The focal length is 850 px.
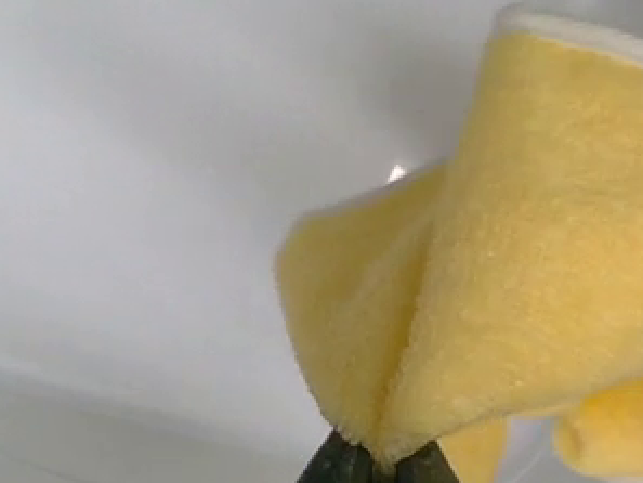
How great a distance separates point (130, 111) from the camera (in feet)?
1.137

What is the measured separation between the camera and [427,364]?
0.416 feet

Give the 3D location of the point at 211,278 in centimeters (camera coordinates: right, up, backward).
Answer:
(-4.5, -1.6, -35.7)

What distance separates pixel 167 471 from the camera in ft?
1.176

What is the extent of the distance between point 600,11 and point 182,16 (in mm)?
154

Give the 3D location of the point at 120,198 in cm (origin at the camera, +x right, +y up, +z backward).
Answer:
(-8.1, 1.7, -35.6)

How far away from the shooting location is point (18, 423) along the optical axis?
1.220 feet

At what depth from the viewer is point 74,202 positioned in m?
0.360

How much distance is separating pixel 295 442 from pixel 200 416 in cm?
4.4

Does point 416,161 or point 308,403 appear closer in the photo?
point 416,161

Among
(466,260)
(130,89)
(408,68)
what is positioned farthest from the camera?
(130,89)

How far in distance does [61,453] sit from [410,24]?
0.225 m

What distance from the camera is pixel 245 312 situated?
35.8cm

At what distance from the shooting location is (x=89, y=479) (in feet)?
1.149

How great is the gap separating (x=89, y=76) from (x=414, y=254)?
238 mm

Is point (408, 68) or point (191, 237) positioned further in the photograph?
point (191, 237)

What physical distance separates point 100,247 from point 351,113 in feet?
0.395

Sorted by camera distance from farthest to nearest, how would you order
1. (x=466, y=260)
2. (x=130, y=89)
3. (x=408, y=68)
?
(x=130, y=89) > (x=408, y=68) > (x=466, y=260)

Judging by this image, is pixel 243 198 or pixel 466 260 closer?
pixel 466 260

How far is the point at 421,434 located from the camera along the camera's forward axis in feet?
0.404

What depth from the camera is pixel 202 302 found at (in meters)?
0.360

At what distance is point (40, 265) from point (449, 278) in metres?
0.275

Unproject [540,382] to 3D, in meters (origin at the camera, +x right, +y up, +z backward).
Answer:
(0.034, -0.022, -0.129)
